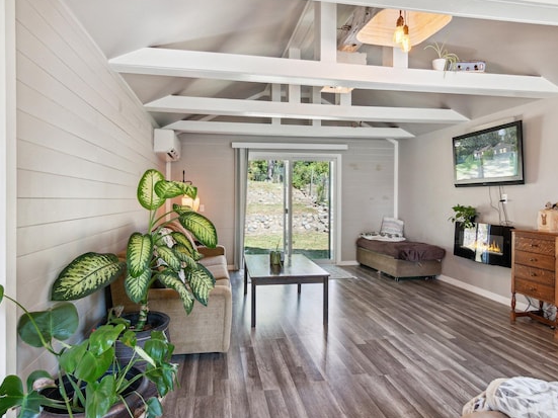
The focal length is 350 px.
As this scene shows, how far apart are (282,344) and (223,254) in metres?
2.36

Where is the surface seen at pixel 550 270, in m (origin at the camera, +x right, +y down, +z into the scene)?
(2.66, 0.61, 3.40)

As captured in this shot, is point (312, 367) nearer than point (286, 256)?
Yes

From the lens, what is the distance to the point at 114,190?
3176 millimetres

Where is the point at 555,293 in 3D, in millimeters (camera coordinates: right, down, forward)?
(2661, 809, 3333)

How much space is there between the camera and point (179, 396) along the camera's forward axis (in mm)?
2321

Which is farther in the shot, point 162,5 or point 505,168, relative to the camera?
point 505,168

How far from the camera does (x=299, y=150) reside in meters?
6.78

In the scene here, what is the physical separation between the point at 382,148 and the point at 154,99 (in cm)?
466

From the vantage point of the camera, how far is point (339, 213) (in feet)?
22.8

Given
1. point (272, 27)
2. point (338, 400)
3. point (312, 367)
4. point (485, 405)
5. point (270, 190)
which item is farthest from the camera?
point (270, 190)

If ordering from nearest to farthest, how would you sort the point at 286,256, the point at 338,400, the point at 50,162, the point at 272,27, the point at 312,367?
the point at 50,162 < the point at 338,400 < the point at 312,367 < the point at 272,27 < the point at 286,256

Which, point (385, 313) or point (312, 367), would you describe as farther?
point (385, 313)

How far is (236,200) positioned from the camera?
655cm

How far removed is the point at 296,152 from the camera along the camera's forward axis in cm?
678

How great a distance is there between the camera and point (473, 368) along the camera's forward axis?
2707 millimetres

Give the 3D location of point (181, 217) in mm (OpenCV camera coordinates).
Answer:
(-639, 53, 2282)

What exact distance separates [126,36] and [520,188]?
180 inches

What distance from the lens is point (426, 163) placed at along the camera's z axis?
6188 mm

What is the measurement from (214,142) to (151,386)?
17.7ft

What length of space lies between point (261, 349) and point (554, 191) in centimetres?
358

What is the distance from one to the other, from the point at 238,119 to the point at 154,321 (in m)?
4.94

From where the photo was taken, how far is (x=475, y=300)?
4.66 meters
